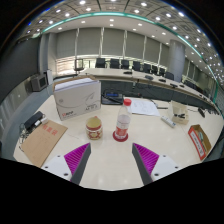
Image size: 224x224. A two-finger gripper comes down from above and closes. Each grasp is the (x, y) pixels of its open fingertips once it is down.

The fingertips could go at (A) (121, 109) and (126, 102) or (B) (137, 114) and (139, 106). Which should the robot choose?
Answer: A

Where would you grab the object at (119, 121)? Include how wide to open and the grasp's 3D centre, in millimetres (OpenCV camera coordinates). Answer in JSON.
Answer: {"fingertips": [[119, 103], [133, 110]], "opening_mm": 69, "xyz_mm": [55, -19, 350]}

